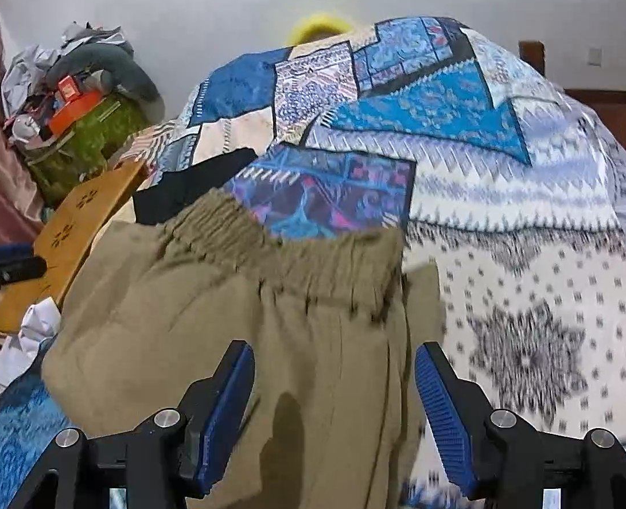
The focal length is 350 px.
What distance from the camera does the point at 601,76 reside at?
112.2cm

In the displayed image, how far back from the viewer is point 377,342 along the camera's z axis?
0.575 ft

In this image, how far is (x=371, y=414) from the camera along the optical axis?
146 mm

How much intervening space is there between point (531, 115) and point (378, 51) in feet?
1.18

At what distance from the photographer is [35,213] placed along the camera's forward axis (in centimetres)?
140.6

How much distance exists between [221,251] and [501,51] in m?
0.54

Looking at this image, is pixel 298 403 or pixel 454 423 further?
pixel 298 403

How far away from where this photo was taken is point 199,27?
1.31m

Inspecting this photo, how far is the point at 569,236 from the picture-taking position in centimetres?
26.6

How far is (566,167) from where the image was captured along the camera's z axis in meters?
0.33

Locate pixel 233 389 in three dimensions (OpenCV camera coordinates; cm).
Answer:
(-2.1, 3.6, 8.8)

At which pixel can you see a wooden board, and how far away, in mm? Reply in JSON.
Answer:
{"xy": [85, 217], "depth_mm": 728}

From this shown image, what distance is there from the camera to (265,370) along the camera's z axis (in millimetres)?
159

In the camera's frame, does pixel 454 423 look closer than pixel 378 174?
Yes

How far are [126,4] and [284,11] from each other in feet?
2.60

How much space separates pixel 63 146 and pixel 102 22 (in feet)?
2.21

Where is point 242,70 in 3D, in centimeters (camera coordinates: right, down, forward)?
(-16.8, -42.7, 73.5)

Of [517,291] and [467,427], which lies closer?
[467,427]

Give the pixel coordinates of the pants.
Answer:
(205, 320)
